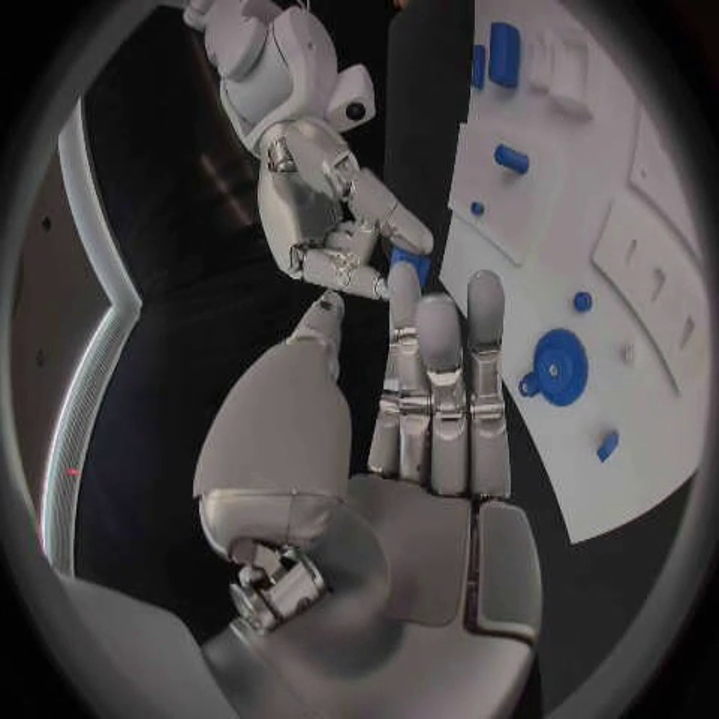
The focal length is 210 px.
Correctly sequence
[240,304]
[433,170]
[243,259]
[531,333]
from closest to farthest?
[531,333] < [433,170] < [240,304] < [243,259]

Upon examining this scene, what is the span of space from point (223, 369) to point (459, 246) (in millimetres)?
868

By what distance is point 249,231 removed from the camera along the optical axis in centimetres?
112.0

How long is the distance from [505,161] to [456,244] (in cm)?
16.6

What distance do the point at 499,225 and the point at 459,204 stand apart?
8.0 centimetres

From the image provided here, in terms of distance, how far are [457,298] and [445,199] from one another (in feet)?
0.448

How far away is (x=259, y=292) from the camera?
1033 millimetres

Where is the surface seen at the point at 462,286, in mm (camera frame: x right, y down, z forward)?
(157, -92, 294)

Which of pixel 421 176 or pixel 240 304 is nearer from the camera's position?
pixel 421 176

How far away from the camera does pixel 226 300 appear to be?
1.003 meters

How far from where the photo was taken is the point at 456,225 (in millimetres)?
270

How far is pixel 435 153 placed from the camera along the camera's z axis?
0.275 meters

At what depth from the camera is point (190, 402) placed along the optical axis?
2.081 feet

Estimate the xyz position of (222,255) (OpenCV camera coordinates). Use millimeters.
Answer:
(-958, -575, 1154)

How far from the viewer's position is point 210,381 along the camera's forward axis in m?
0.697

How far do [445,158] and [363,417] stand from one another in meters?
0.573

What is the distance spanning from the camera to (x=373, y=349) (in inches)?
31.93

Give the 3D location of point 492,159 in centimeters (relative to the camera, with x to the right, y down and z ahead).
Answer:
(14.3, -17.6, 15.8)

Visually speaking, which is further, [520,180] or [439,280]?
[439,280]

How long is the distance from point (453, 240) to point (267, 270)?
1.186 meters

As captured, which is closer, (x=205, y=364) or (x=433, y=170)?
(x=433, y=170)

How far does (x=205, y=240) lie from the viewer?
39.83 inches

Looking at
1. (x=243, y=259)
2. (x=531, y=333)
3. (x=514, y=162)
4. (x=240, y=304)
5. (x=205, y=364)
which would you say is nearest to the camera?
(x=514, y=162)
